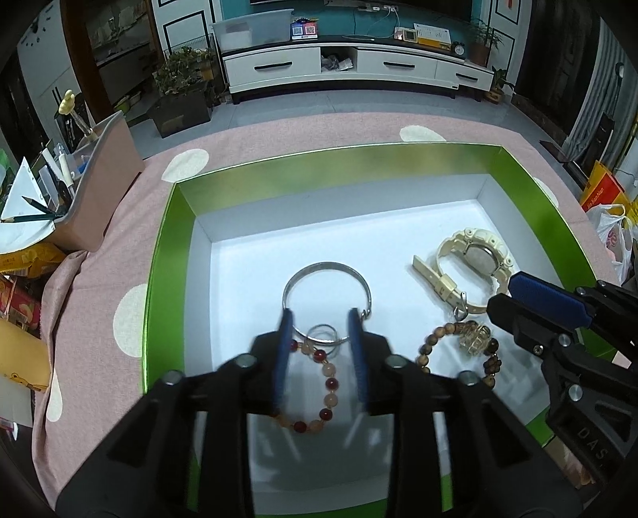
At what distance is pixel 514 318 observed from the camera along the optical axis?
0.289 feet

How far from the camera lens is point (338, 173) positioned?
0.166 meters

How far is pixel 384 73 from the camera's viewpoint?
4.236 feet

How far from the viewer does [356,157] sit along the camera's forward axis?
0.518ft

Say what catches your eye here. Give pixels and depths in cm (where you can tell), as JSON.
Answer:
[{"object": "green-walled box", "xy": [168, 255], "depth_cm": 12.2}, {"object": "silver bangle", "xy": [327, 287]}, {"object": "small silver ring", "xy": [324, 334]}]

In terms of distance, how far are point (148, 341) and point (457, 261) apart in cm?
21.8

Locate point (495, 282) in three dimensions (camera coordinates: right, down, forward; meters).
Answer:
(0.151, 0.025, 0.169)

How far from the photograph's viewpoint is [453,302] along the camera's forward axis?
15.4cm

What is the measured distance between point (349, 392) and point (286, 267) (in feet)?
0.331

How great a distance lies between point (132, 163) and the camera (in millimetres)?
260

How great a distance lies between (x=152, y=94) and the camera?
2.065 metres

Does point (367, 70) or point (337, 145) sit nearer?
point (337, 145)

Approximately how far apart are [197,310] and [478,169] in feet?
0.852

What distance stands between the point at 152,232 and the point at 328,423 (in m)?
0.240

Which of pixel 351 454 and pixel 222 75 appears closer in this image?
pixel 351 454

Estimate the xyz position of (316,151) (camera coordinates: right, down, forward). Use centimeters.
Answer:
(-0.1, -6.5, 14.9)

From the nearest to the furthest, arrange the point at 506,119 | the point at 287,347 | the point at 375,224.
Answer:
the point at 287,347, the point at 375,224, the point at 506,119

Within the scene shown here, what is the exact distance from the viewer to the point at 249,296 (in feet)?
0.568
